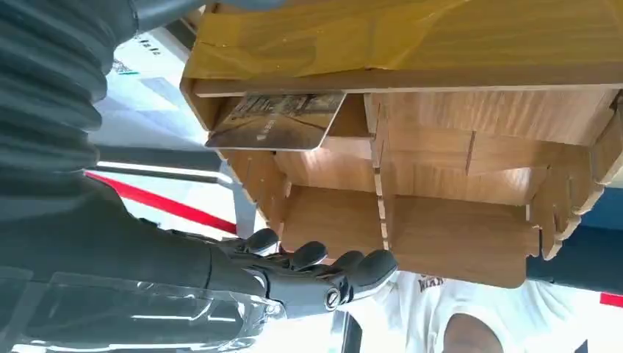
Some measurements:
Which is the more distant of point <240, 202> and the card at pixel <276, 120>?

point <240, 202>

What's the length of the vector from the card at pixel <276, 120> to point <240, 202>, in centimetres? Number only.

115.8

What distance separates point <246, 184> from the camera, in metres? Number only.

0.237

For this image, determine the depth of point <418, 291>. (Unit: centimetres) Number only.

74.3

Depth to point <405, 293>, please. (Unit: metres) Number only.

0.755

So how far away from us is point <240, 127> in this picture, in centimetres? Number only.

14.4

